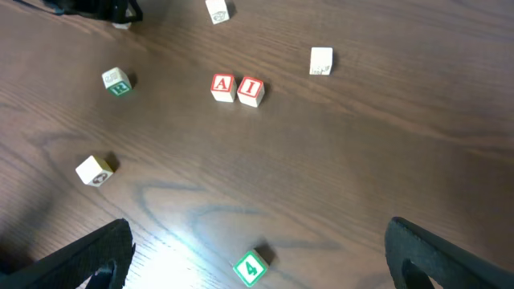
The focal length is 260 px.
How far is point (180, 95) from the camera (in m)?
0.424
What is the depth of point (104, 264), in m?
0.080
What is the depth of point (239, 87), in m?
0.381
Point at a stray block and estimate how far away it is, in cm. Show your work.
Location: (322, 53)
Edge pixels: (321, 47), (321, 74)
Size in the image = 74 - 47 = 27 px
True size: about 3.8 cm
Distance from the camera = focal length * true size / size in the image = 260 * 3.8 / 27 = 36.6 cm
